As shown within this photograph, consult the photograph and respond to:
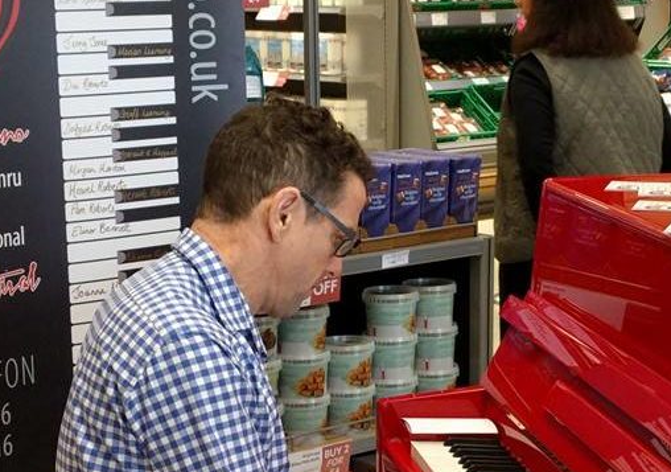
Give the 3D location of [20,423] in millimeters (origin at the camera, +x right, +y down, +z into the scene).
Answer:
(-665, 397, 3039)

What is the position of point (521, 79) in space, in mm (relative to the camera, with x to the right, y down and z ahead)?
(530, -445, 4083)

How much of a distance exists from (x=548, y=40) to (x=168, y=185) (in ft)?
4.65

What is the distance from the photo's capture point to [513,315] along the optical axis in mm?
2862

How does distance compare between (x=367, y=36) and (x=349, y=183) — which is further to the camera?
(x=367, y=36)

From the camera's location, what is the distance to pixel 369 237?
12.1 ft

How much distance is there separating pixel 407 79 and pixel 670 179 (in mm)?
5402

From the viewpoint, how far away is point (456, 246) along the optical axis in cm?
386

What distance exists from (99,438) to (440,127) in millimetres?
6518

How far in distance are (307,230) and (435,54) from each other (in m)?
7.00

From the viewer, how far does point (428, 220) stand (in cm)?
383

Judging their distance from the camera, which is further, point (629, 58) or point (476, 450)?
point (629, 58)

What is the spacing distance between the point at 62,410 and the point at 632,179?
4.32ft

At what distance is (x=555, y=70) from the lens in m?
4.06

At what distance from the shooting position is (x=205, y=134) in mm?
3232

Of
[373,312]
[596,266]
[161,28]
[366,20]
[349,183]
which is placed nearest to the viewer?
[349,183]

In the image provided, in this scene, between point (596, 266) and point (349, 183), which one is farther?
point (596, 266)

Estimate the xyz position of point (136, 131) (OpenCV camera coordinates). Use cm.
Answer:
(-43, -22, 311)

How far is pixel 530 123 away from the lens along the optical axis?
406 cm

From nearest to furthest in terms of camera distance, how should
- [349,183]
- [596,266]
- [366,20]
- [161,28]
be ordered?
[349,183], [596,266], [161,28], [366,20]

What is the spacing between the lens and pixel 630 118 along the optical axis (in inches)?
161

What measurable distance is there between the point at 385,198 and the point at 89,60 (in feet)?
3.17

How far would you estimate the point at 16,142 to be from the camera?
2931 mm
